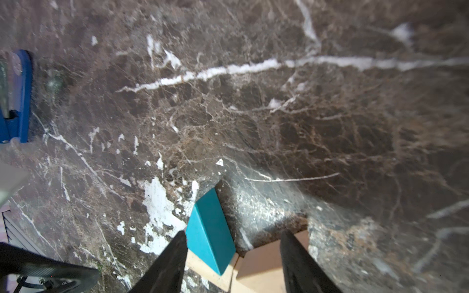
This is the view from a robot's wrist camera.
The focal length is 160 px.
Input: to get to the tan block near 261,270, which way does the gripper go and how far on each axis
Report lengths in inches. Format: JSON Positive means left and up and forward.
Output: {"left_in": -0.8, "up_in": -1.3, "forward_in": 0.2}
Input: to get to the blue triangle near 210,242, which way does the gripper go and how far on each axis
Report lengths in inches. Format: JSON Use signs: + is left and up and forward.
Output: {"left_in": 0.7, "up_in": -1.1, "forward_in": 0.8}
